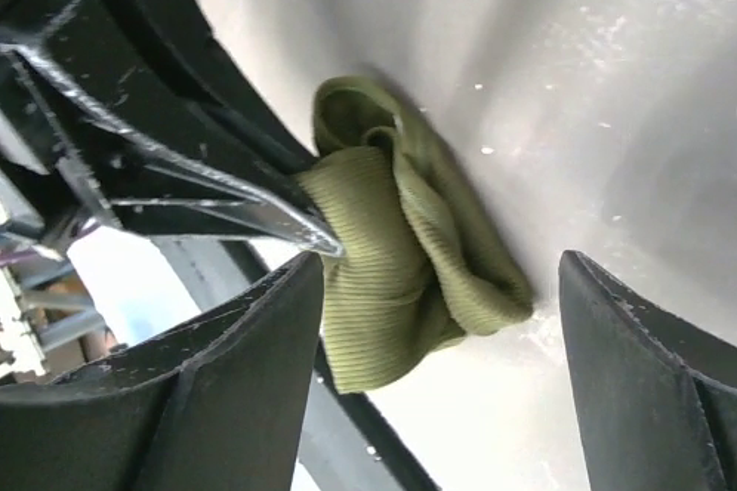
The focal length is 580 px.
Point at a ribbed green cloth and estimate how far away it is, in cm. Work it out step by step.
Location: (428, 275)
Edge pixels: (317, 92), (438, 347)
Span in the image = sqrt((438 - 317)^2 + (347 - 92)^2) = 282 px
Real span: about 10.2 cm
Distance = focal length * real span / span in the image = 580 * 10.2 / 282 = 21.0 cm
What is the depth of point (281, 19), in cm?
24.5
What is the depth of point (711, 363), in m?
0.080
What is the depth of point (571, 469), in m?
0.213
